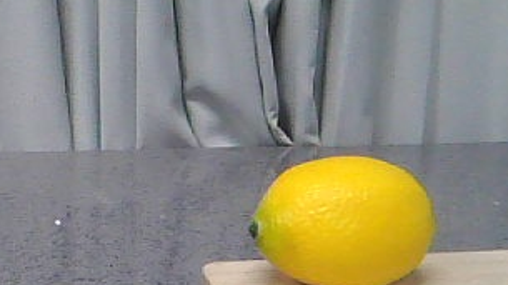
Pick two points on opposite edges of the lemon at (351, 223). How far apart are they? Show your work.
Physical size ≈ 8.5 cm
Edges: (250, 223), (433, 223)
Size in the image = 433 - 250 = 183 px
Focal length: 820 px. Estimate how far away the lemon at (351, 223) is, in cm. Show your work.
Distance from the camera = focal length × physical size / size in the image = 820 × 8.5 / 183 = 38.1 cm
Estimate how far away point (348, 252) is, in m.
0.37
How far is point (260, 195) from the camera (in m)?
0.62
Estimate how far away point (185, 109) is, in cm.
76.1
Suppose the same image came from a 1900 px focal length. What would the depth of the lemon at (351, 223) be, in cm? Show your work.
Distance from the camera = focal length × physical size / size in the image = 1900 × 8.5 / 183 = 88.3 cm
